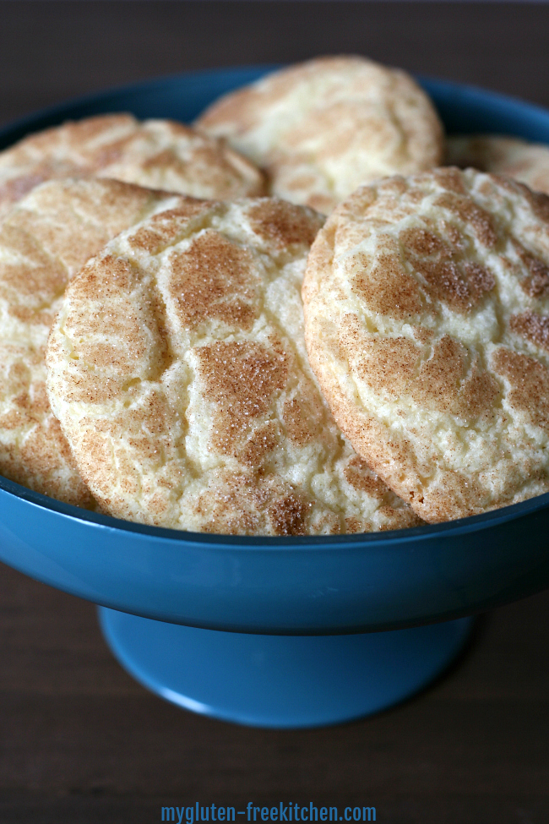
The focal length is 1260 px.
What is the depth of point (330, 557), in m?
0.245
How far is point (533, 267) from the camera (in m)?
0.289
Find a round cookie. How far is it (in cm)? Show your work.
Location: (207, 380)
Opposite edges: (128, 231), (288, 532)
Size in the image = √((288 - 128)² + (532 - 231)²) = 341 px
Actual size ≈ 7.4 cm
Distance from the camera = focal length × actual size / size in the image = 1260 × 7.4 / 341 = 27.3 cm
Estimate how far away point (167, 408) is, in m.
0.269
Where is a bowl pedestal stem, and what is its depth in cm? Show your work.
Location: (281, 668)
Opposite edges: (116, 657), (441, 670)
Size in the image = √((441 - 116)² + (670 - 657)²) = 325 px
Actual size ≈ 8.2 cm
Distance from the camera = focal length × actual size / size in the image = 1260 × 8.2 / 325 = 31.8 cm
